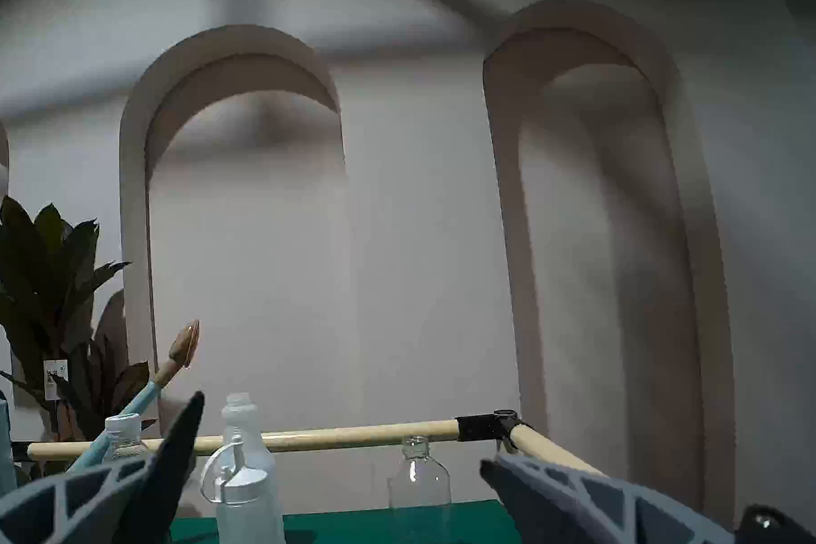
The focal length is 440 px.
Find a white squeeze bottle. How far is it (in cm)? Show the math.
Pixel: (247, 530)
Endpoints: (218, 533), (274, 519)
Apparent size = √((274 − 218)² + (533 − 519)²) = 58 px
Actual size ≈ 4.9 cm
Distance = focal length × actual size / apparent size = 440 × 4.9 / 58 = 37.2 cm
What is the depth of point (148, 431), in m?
1.572
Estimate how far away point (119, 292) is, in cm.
147.3
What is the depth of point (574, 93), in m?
1.588
